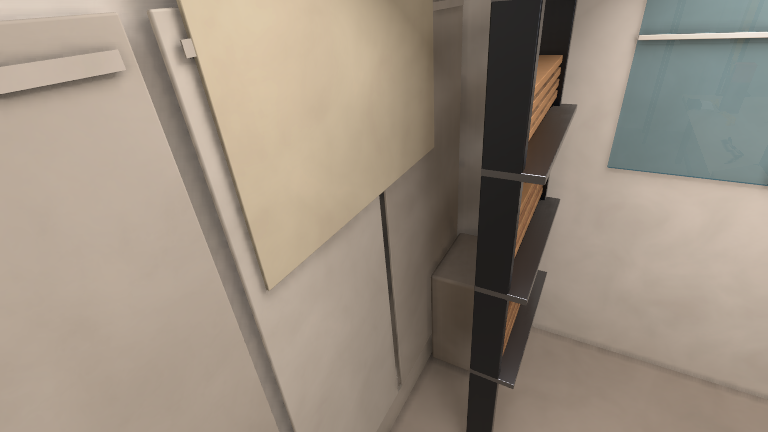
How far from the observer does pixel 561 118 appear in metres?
1.595

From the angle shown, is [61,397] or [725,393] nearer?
[61,397]

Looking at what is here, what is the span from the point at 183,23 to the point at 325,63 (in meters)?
0.392

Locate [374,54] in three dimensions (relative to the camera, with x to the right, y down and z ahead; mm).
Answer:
(-30, -512, 1191)

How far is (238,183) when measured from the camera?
2.705 ft

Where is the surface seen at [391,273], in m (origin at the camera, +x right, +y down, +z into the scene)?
(0.034, 0.258, 1.684)

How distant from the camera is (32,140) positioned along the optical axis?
52.2cm

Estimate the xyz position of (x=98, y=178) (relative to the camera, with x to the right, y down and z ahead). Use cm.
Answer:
(-45.7, -6.0, 60.1)

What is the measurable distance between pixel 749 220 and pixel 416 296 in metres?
1.586

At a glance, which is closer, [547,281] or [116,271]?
[116,271]

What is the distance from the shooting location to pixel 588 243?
84.83 inches

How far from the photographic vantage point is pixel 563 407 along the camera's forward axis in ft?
6.985

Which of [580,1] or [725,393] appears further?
[725,393]

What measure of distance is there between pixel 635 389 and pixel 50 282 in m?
2.708

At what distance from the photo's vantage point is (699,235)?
1.856 m

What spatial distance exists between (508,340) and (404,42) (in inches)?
56.64

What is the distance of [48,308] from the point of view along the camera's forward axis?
1.889ft

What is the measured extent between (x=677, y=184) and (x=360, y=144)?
62.75 inches

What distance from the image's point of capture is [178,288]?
76.3 centimetres

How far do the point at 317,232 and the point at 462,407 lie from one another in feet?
5.381

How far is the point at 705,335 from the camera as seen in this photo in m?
2.077

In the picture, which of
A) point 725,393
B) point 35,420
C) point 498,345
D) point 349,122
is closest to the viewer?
point 35,420

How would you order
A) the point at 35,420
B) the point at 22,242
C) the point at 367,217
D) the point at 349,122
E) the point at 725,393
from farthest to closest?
the point at 725,393 > the point at 367,217 > the point at 349,122 > the point at 35,420 > the point at 22,242
